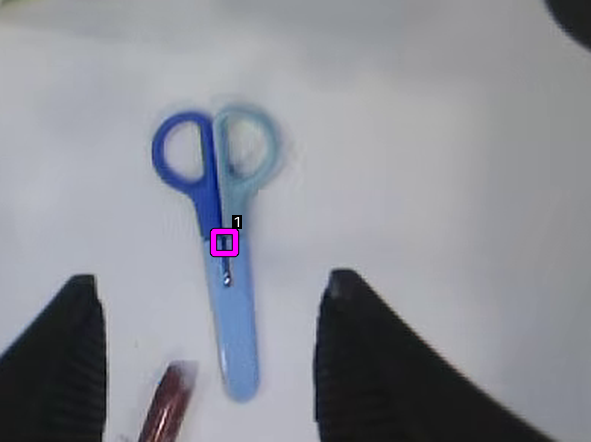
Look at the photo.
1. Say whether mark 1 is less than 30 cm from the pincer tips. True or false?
true
